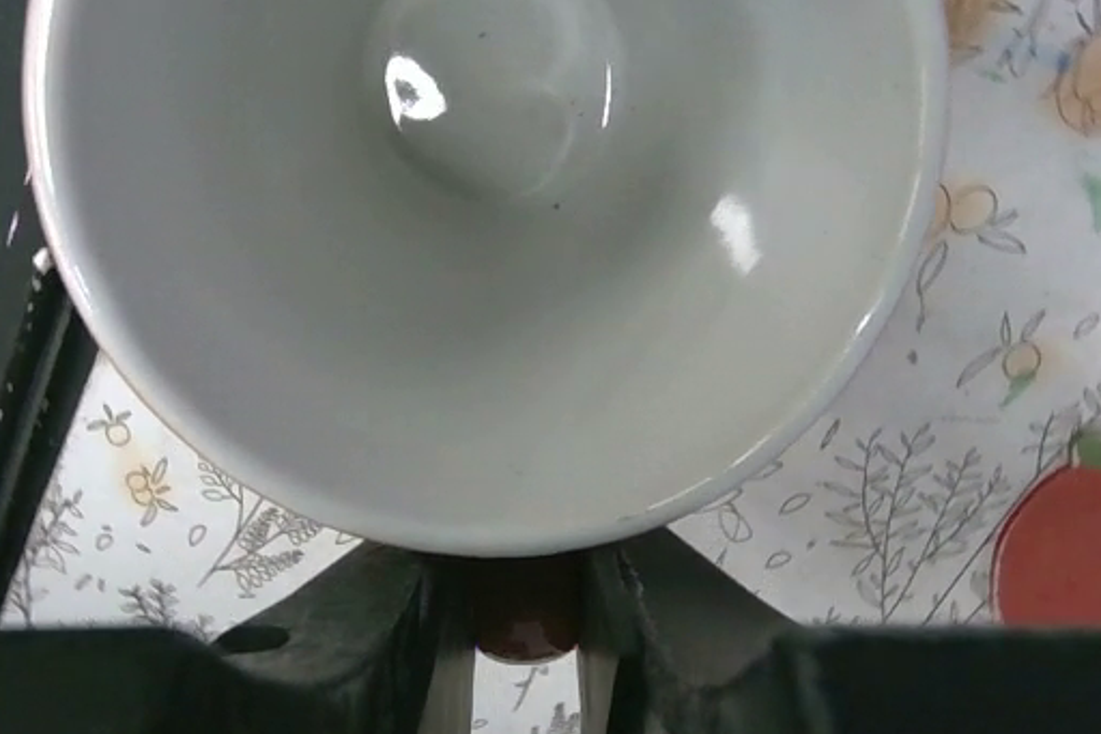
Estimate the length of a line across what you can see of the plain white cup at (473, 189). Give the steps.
Physical span ≈ 7.7 cm
Edge pixels: (37, 189), (932, 189)
Apparent span = 932 - 37 = 895 px
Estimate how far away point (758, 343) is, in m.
0.091
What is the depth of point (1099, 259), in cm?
18.9
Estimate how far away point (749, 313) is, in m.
0.094
